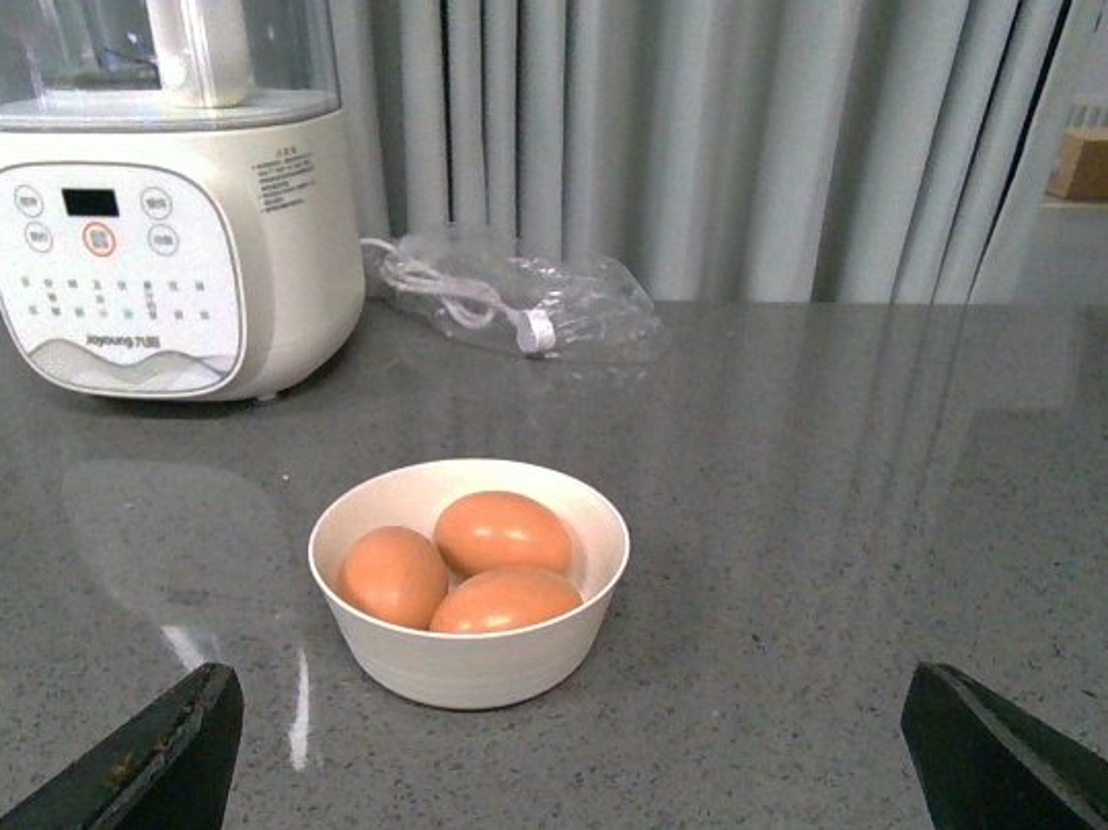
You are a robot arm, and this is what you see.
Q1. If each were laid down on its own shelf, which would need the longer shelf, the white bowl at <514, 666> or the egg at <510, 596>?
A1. The white bowl.

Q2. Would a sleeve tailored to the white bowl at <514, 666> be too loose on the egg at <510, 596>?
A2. Yes.

